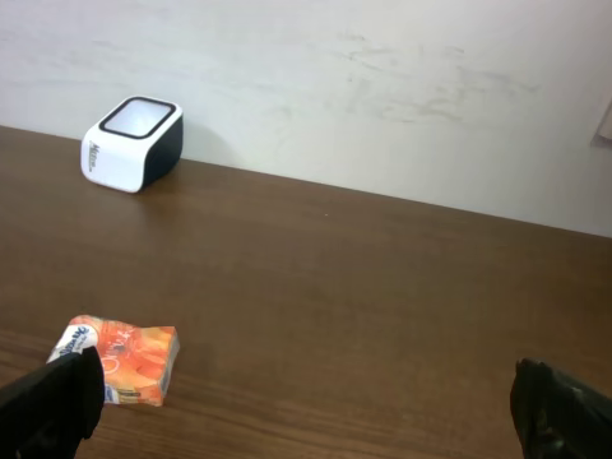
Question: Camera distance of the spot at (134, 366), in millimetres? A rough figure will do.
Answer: 263

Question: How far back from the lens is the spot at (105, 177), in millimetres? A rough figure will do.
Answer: 511

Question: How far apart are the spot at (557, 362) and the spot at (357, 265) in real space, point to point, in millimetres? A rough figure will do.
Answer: 202

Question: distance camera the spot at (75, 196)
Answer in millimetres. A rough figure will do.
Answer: 489

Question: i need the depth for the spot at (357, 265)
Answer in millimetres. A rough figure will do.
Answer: 451

